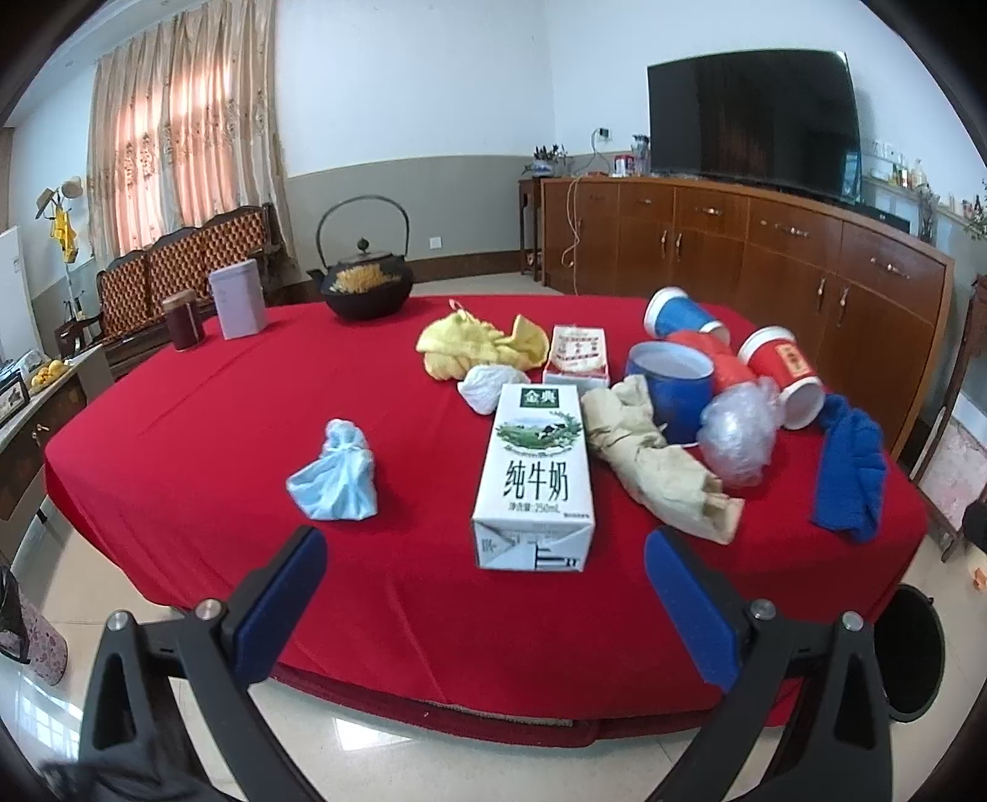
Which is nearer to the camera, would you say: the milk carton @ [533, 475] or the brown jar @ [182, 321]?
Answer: The milk carton
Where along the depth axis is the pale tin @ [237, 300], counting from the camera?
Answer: Approx. 51 centimeters
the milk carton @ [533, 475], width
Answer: Approx. 5 centimeters
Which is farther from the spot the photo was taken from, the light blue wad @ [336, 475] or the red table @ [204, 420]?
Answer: The red table
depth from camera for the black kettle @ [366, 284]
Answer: Approx. 49 centimeters
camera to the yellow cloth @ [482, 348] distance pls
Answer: Approx. 32 centimeters
